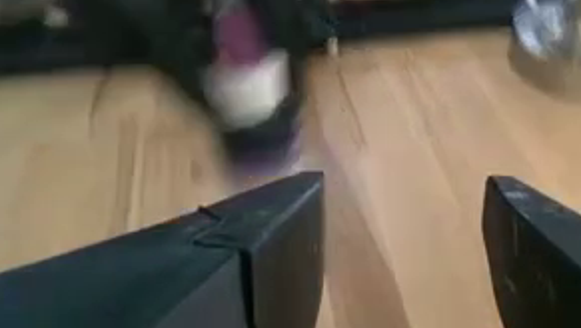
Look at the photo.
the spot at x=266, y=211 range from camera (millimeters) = 85
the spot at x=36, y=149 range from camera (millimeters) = 556
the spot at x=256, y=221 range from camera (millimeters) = 81
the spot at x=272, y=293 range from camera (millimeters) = 75
